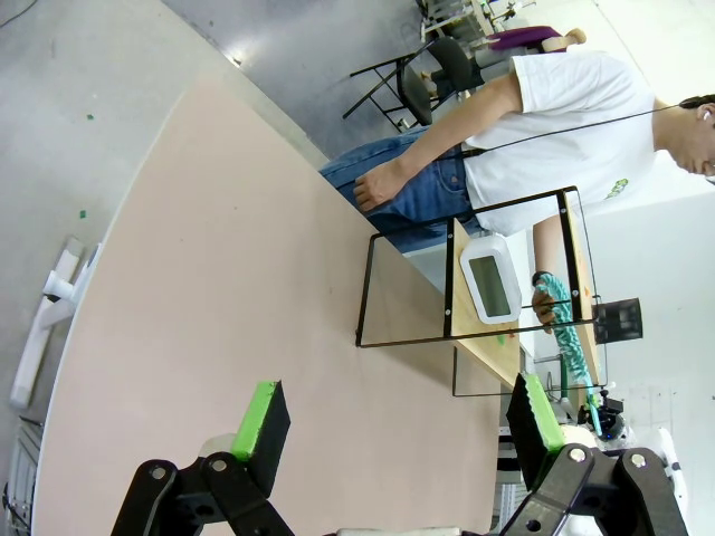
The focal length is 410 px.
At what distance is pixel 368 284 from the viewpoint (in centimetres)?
68.5

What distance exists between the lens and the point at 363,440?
599 mm

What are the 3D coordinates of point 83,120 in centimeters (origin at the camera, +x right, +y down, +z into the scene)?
(-92.6, -52.0, 107.7)

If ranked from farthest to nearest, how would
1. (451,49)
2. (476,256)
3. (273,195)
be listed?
(451,49), (476,256), (273,195)

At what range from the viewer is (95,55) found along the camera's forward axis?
1.11m

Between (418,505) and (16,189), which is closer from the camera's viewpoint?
(418,505)

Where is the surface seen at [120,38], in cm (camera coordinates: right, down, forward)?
(-92.9, -92.2, 120.0)

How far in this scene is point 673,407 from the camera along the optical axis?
7.710 ft

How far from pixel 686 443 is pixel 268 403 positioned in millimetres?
3515

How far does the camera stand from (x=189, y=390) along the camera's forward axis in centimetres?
37.8

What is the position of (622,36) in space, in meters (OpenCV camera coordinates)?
(2.479, -2.223, 2.726)

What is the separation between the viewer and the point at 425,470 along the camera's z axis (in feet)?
2.43

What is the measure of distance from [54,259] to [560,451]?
1.29 metres

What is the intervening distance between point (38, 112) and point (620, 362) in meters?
3.72

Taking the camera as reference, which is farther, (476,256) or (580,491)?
(476,256)

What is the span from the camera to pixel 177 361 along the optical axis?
1.227 feet

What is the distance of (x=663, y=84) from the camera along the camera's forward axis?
8.090 feet

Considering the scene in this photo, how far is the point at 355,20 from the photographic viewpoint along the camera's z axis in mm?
2911

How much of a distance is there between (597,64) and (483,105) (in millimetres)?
275

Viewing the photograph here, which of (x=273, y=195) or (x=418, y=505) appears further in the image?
(x=418, y=505)

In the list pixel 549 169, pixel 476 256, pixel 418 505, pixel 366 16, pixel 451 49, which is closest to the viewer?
pixel 476 256

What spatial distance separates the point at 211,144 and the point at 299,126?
1.74 meters

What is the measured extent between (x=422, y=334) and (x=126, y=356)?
60.8 centimetres
